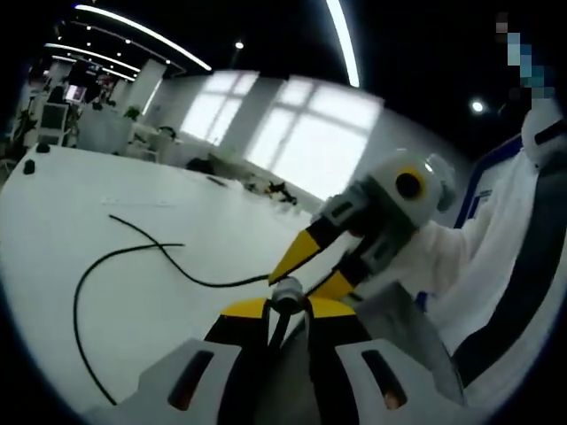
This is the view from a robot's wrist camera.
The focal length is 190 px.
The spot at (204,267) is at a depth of 0.42 meters.
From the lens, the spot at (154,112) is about 4.14 meters away.
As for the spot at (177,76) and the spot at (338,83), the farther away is the spot at (177,76).
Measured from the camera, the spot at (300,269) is 0.67 meters away.
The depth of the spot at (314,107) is 2.52 meters.
